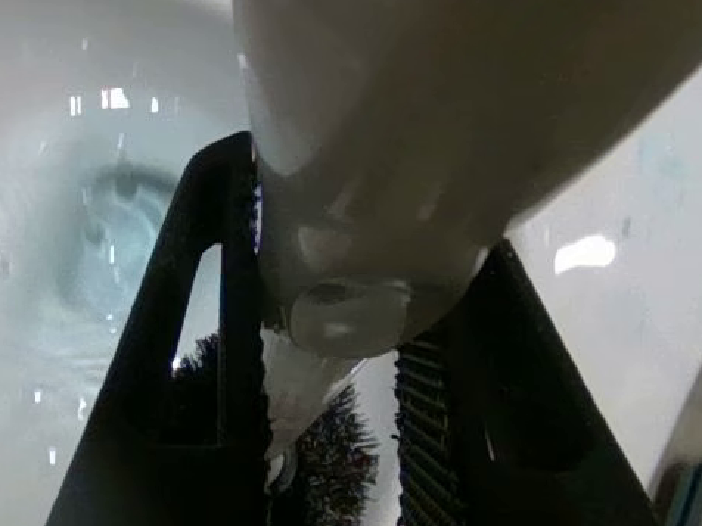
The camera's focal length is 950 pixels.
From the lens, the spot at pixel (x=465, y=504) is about 8.3 cm away.
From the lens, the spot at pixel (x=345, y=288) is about 9.4 cm away.
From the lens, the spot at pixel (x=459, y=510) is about 8.4 cm away.
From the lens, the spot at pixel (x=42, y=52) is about 37.6 cm away.
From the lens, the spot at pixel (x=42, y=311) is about 43.7 cm away.
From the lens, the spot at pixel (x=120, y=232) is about 46.2 cm away.
